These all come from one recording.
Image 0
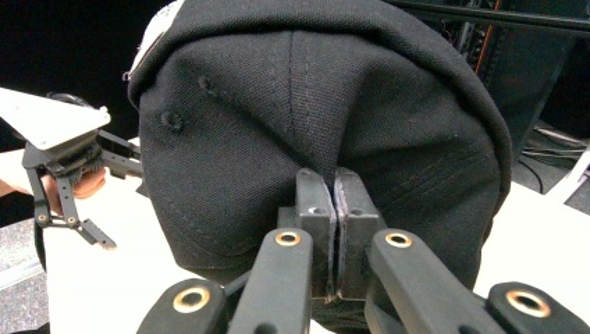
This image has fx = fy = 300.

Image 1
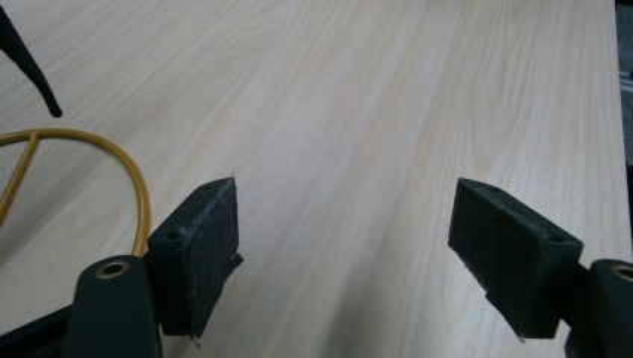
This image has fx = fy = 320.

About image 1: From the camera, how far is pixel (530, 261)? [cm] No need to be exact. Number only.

7

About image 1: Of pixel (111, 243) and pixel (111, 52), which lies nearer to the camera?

pixel (111, 243)

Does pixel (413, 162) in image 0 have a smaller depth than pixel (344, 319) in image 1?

yep

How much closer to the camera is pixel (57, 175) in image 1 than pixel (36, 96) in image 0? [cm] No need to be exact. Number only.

8

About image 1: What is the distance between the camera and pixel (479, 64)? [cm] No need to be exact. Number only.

22

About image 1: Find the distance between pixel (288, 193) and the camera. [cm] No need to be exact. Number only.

17

